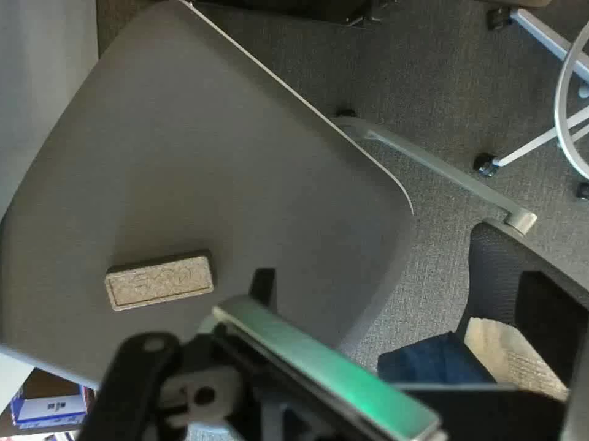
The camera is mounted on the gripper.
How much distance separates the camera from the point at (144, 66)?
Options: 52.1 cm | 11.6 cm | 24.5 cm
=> 52.1 cm
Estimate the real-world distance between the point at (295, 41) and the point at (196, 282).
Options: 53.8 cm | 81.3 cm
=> 81.3 cm
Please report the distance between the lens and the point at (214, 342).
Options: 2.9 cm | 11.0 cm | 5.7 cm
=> 11.0 cm
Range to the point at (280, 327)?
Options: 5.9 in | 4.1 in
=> 4.1 in
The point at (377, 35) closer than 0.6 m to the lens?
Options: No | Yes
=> No
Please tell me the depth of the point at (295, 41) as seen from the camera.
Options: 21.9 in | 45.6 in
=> 45.6 in
